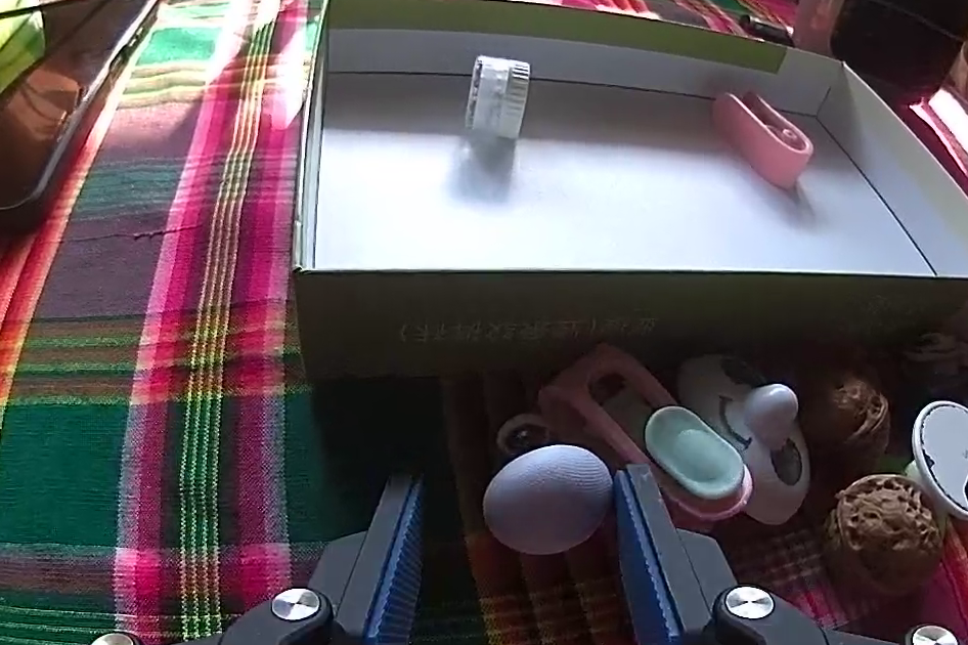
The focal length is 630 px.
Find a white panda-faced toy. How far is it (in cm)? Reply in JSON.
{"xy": [755, 445], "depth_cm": 12.8}
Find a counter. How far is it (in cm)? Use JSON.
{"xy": [7, 445], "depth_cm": 11.1}
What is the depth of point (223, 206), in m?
0.170
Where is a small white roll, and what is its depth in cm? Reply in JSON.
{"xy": [496, 93], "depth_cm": 19.6}
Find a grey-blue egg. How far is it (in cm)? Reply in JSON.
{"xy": [548, 499], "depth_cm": 11.1}
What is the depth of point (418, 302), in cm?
12.4
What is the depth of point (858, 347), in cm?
17.8
